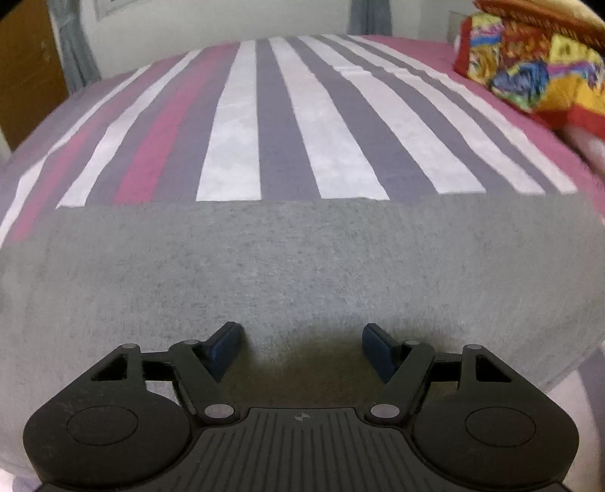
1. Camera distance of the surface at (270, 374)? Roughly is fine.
Around 135 mm.
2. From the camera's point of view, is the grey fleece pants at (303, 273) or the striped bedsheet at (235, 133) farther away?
The striped bedsheet.
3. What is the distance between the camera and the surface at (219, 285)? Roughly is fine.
Around 166 mm.
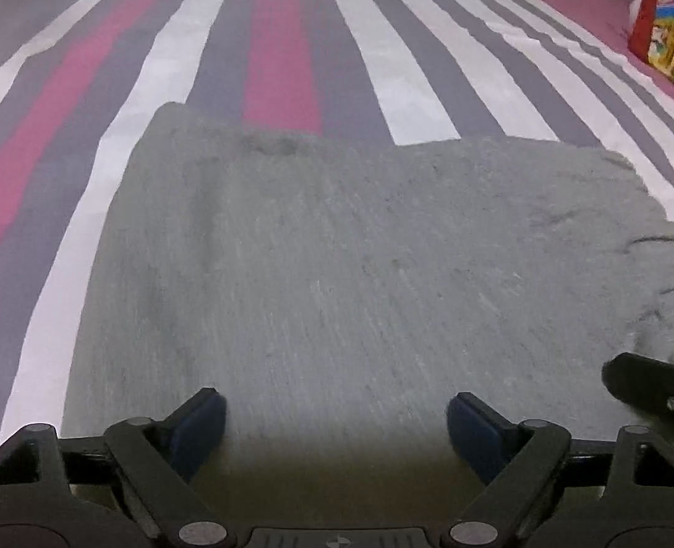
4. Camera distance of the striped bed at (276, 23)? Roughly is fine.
Around 478 mm.
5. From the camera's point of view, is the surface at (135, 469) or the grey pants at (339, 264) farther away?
The grey pants at (339, 264).
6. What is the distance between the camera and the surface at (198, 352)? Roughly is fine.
Around 172 mm.
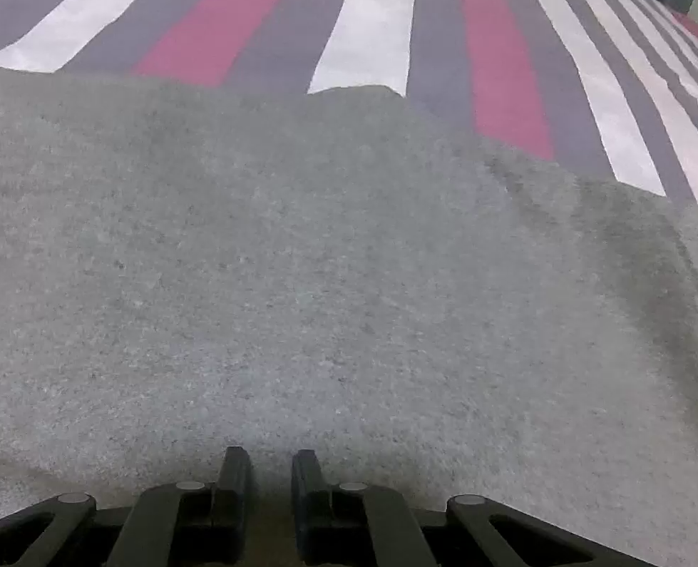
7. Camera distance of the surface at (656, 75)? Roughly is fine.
Around 526 mm.
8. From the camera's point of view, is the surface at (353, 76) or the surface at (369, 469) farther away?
The surface at (353, 76).
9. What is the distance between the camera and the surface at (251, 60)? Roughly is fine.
Around 288 mm.
